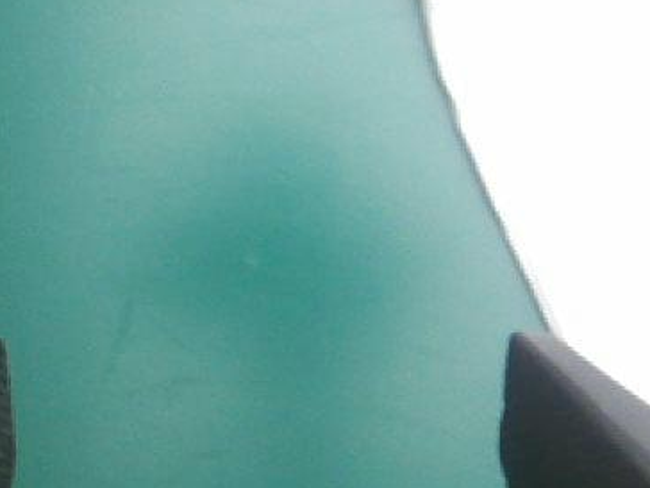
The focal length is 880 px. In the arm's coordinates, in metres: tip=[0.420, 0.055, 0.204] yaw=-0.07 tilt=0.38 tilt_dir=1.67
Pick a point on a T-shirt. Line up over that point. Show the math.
T-shirt: at (633, 47)
Going straight down, the gripper lands at: (269, 288)
Gap right in the image ≈ 0.096 m
Gap up in the image ≈ 0.068 m
Image right, in the arm's axes = (cos(yaw), sin(yaw)) = (cos(-0.07), sin(-0.07)) = (0.998, -0.070)
Image up, in the arm's axes = (-sin(yaw), cos(yaw)) = (0.070, 0.998)
Move = gap right × image right + gap up × image up = 0.096 × (0.998, -0.070) + 0.068 × (0.070, 0.998) = (0.101, 0.061) m
Goal = tip + move = (0.420, 0.055) + (0.101, 0.061) = (0.521, 0.116) m
Distance to move = √(0.101² + 0.061²) = 0.118 m
Lined up before the move (within 0.02 m)? 0.118 ≥ 0.02, so no
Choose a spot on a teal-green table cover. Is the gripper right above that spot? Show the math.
Teal-green table cover: at (25, 47)
Going straight down, the gripper lands at: (269, 288)
Gap right in the image ≈ -0.068 m
Gap up in the image ≈ 0.065 m
Image right, in the arm's axes = (cos(yaw), sin(yaw)) = (cos(-0.07), sin(-0.07)) = (0.998, -0.070)
Image up, in the arm's axes = (-sin(yaw), cos(yaw)) = (0.070, 0.998)
Move = gap right × image right + gap up × image up = -0.068 × (0.998, -0.070) + 0.065 × (0.070, 0.998) = (-0.063, 0.070) m
Goal = tip + move = (0.420, 0.055) + (-0.063, 0.070) = (0.357, 0.125) m
Distance to move = √((-0.063)² + 0.070²) = 0.094 m
Lined up (within 0.02 m)? 0.094 ≥ 0.02, so no
